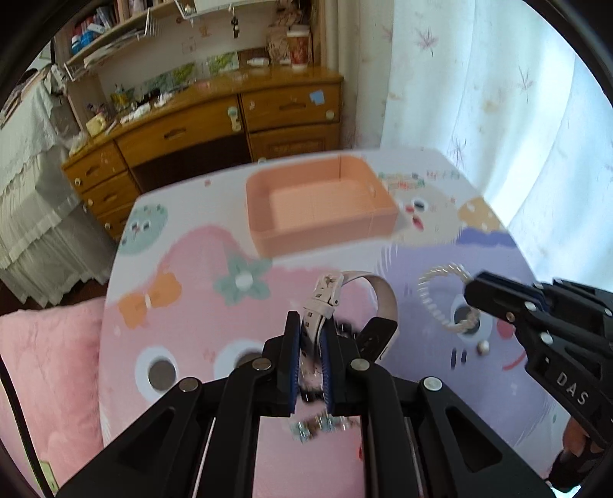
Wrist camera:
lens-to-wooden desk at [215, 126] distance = 667 mm
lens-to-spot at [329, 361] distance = 78 mm
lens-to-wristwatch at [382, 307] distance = 156 mm
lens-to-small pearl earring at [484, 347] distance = 202 mm
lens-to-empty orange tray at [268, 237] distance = 254 mm
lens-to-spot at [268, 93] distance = 614 mm
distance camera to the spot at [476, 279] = 120 mm
